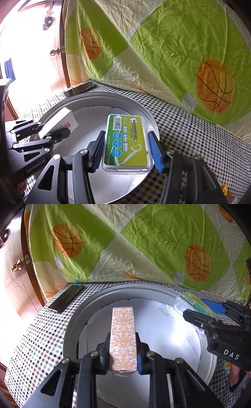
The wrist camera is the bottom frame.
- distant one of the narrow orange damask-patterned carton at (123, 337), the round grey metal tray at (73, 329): The round grey metal tray
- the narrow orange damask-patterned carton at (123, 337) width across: 2.5 cm
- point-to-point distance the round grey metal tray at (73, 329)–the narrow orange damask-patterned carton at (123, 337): 10.6 cm
